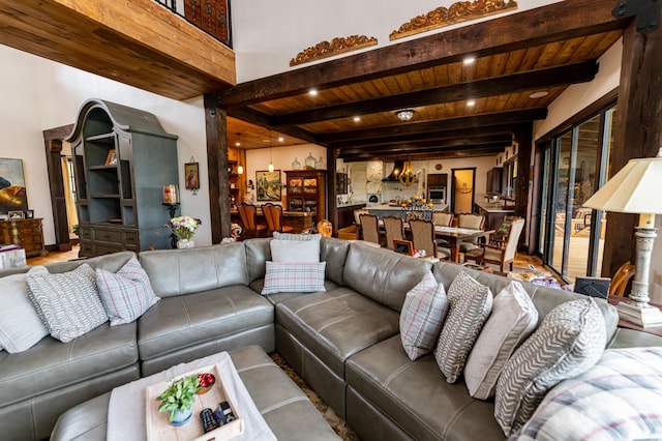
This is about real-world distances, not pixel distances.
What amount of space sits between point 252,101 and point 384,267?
9.56ft

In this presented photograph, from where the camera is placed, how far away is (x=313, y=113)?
5.01 m

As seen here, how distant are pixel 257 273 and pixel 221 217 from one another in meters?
1.76

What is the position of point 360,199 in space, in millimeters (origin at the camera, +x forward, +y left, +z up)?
(11266, -1182, 850)

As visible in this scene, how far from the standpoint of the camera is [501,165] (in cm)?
957

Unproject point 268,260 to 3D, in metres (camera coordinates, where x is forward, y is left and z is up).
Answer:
(2.88, 0.64, -0.41)

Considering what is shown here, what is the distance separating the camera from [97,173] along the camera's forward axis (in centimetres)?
464

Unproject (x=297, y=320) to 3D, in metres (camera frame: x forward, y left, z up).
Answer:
(2.04, 0.24, -0.73)

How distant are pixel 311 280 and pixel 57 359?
1.67m

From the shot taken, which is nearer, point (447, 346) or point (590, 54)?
point (447, 346)

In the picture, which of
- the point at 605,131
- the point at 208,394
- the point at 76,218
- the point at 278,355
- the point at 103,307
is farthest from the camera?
the point at 76,218

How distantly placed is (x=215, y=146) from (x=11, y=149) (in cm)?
499

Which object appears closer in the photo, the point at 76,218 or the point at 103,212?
the point at 103,212

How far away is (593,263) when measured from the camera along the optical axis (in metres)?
3.09

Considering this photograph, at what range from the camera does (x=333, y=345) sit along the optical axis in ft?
5.49

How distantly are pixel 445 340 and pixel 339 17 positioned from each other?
3.29m

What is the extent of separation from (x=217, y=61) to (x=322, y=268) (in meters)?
2.94

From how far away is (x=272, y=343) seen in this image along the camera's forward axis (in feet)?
7.73

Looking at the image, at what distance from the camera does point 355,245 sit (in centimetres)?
263

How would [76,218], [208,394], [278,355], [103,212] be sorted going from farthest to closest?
[76,218] → [103,212] → [278,355] → [208,394]

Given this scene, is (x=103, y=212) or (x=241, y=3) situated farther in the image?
(x=103, y=212)

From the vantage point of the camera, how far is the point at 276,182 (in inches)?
331

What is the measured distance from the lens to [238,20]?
373 centimetres
